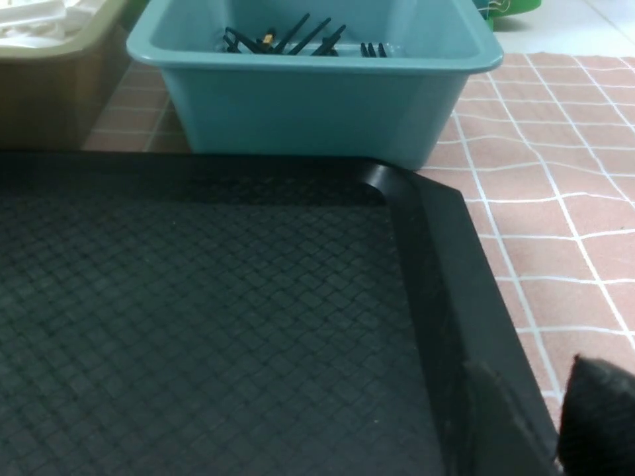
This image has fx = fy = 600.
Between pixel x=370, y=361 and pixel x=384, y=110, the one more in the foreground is pixel x=370, y=361.
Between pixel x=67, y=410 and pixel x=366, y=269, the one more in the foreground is pixel x=67, y=410.
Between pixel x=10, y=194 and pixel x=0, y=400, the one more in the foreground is pixel x=0, y=400.
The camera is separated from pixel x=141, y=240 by 360 mm.
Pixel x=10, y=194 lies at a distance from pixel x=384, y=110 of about 249 mm.
